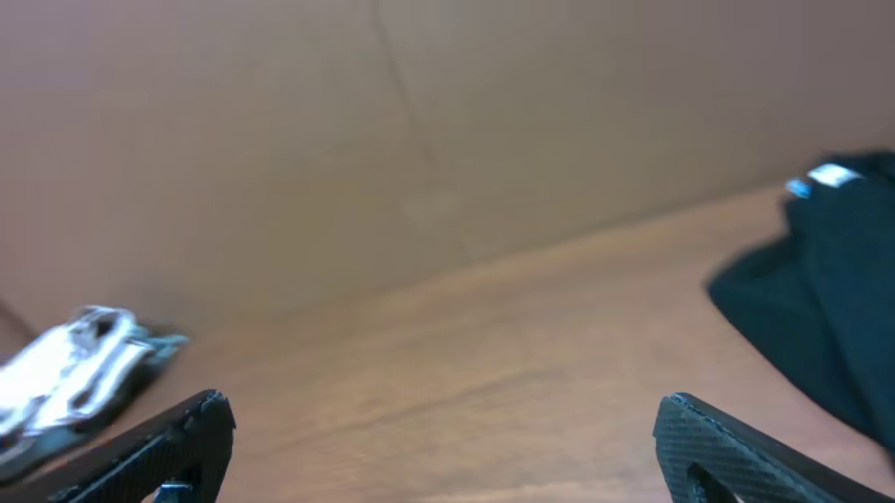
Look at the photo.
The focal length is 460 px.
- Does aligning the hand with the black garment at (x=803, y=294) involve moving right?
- yes
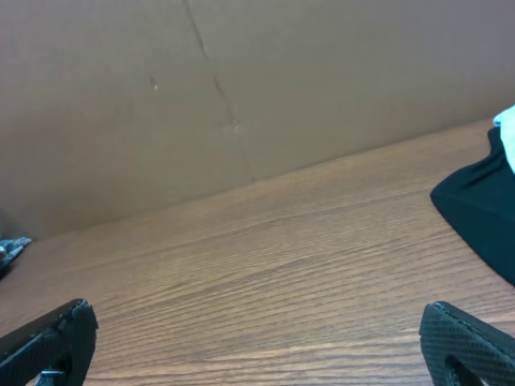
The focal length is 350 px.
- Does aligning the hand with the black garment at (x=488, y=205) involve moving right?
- yes
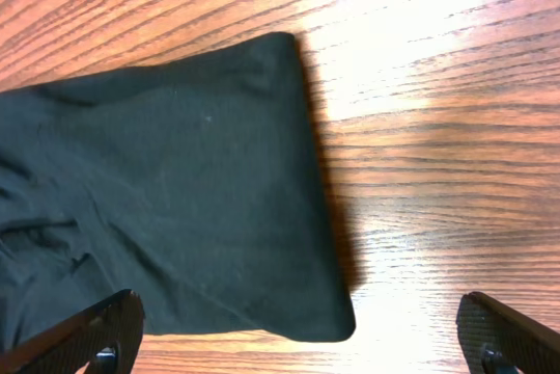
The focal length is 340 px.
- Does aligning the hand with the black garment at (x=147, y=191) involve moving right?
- no
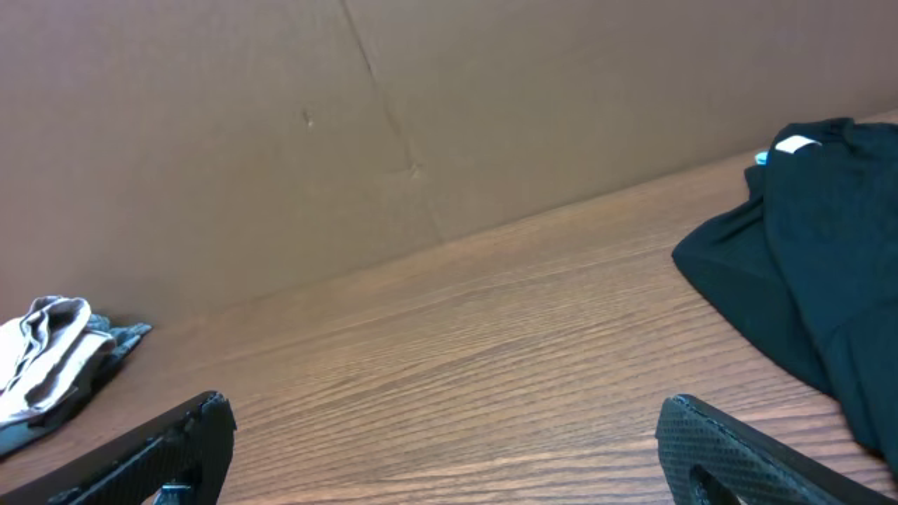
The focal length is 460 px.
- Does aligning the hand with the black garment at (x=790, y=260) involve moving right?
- yes
